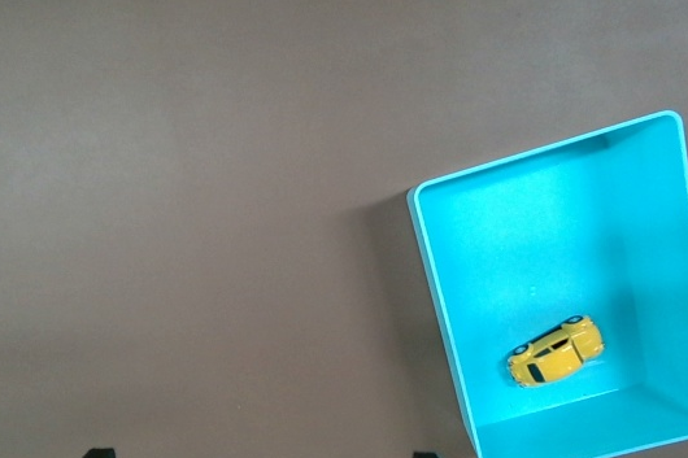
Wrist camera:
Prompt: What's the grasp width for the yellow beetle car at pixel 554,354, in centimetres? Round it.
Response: The yellow beetle car at pixel 554,354: about 5 centimetres.

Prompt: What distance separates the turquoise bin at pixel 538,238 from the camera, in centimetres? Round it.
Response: Roughly 56 centimetres from the viewpoint.

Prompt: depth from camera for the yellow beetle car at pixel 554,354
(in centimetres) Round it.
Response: Around 55 centimetres.

